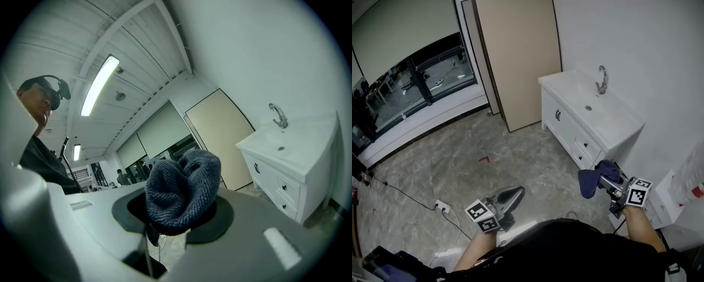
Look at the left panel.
Estimate the camera's range to the cloth at pixel (182, 190).
(1) 0.04m
(2) 0.07m
(3) 0.14m
2
Which is nearer to the camera, would you say: pixel (118, 148) or pixel (200, 84)?
(1) pixel (118, 148)
(2) pixel (200, 84)
2
Hey, which is nearer the camera, pixel (192, 130) or pixel (121, 99)?
(1) pixel (192, 130)
(2) pixel (121, 99)
2
What's the camera's distance to pixel (207, 111)?
(1) 3.28m
(2) 1.56m
2
Between pixel (199, 84) and pixel (164, 114), what's closest to the camera?
(1) pixel (164, 114)
(2) pixel (199, 84)
2
